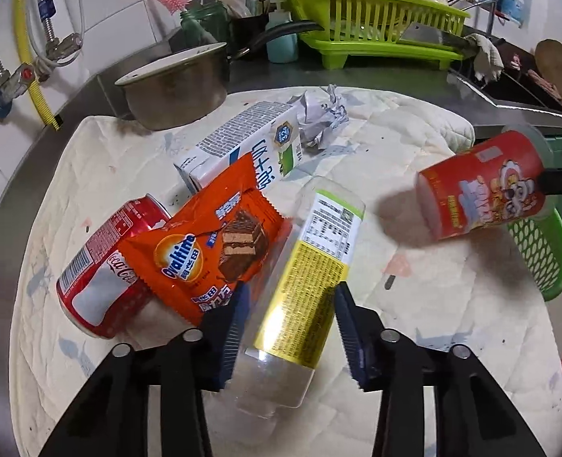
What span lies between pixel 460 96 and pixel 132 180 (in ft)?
1.906

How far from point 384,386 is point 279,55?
55.7 centimetres

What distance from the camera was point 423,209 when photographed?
0.191 m

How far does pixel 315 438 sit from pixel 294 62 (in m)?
0.591

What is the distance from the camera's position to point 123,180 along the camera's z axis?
10.82 inches

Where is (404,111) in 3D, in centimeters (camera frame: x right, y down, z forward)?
(16.9, -16.2, 28.4)

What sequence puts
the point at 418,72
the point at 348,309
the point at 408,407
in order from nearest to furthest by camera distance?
1. the point at 408,407
2. the point at 348,309
3. the point at 418,72

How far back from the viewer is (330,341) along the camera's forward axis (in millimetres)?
154

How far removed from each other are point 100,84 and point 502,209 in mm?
631

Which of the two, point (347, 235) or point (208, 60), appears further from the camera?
point (208, 60)

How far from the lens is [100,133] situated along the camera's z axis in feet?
1.043

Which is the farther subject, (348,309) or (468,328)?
(468,328)

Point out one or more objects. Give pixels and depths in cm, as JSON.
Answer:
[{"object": "red aluminium can", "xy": [100, 279], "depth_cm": 13.2}, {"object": "yellow label", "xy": [310, 287], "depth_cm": 12.2}, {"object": "orange snack wrapper", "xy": [208, 255], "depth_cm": 14.7}, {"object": "cream quilted cloth", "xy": [430, 327], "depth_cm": 14.6}]

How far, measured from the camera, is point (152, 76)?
241 millimetres

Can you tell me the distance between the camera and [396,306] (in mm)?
159

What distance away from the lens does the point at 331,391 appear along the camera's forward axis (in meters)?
0.134

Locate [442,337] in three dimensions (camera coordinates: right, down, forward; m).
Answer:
(0.117, 0.080, 0.140)

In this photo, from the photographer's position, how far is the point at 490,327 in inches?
5.23
